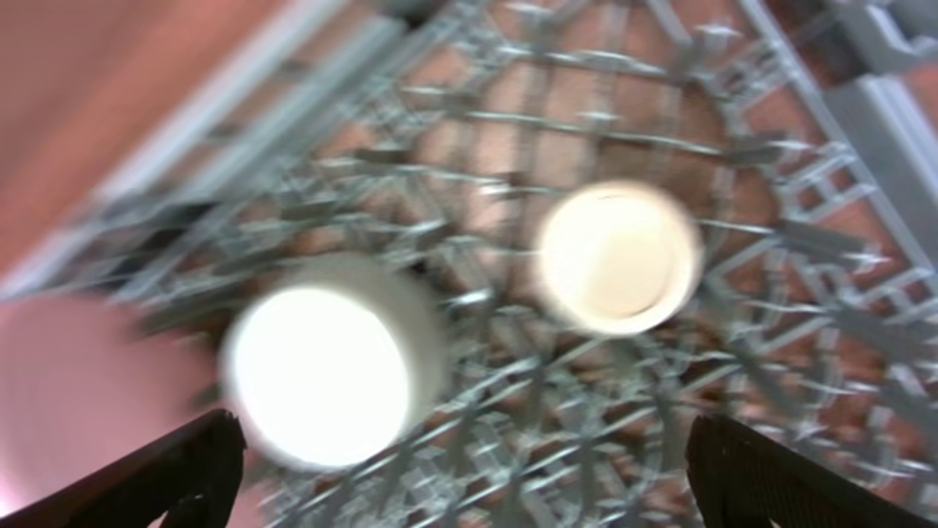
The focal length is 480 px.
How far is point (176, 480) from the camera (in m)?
0.07
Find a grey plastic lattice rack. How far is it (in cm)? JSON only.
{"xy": [793, 352], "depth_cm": 26.9}
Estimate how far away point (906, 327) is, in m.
0.25
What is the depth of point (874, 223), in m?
0.25
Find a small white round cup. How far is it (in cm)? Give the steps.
Pixel: (619, 257)
Edge pixels: (613, 181), (622, 334)
Size in the image = √((622 − 613)² + (334 − 181)²) = 153 px
Actual size ≈ 5.9 cm
Depth = focal length × actual size / size in the image = 480 × 5.9 / 153 = 18.5 cm
